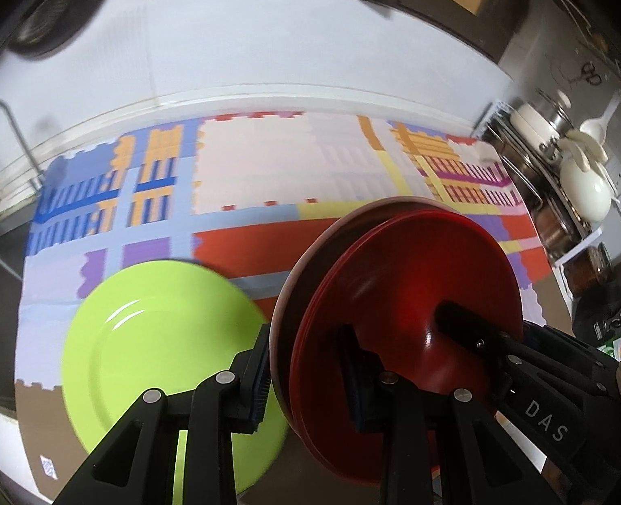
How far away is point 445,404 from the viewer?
6.3cm

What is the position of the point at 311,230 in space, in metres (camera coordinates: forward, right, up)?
(0.279, 0.001, 0.025)

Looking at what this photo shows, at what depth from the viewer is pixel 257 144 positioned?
0.336 m

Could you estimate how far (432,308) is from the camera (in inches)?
5.17

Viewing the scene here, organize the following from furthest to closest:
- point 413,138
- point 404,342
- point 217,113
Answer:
point 413,138, point 217,113, point 404,342

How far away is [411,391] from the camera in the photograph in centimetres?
6.5

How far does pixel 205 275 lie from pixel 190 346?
0.064 metres

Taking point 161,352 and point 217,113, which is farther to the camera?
point 217,113

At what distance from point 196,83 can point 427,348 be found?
0.449 m

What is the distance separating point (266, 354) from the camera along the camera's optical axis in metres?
0.086

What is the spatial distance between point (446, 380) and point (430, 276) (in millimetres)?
65

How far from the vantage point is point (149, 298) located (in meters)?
0.192

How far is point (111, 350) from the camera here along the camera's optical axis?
6.41 inches

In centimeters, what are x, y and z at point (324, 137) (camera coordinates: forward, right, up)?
(37.6, 2.4, 18.8)

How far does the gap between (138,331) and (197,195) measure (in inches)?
6.75

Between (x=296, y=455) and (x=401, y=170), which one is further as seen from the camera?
(x=401, y=170)

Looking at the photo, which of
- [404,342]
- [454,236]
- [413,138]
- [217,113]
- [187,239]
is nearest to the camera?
[454,236]

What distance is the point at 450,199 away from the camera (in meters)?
0.369

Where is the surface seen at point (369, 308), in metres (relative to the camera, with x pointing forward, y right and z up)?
(0.129, 0.032, -0.030)

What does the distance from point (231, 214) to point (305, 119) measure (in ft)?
0.759

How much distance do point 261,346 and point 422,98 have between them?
0.561 meters

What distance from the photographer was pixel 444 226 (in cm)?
9.7

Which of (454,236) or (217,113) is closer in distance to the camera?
(454,236)
